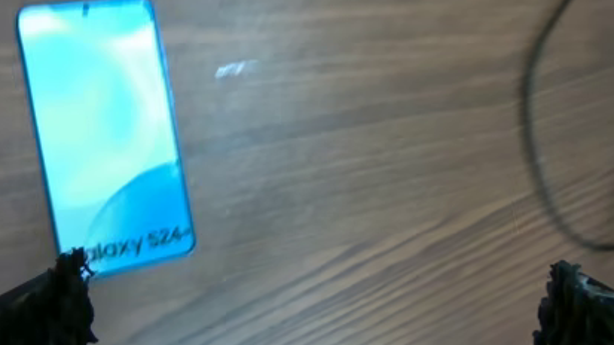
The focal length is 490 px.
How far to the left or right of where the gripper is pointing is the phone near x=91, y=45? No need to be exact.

About 0.13 m left, I think.

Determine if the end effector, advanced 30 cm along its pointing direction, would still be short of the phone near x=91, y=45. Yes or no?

No.

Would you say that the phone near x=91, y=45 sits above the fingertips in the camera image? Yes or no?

Yes.

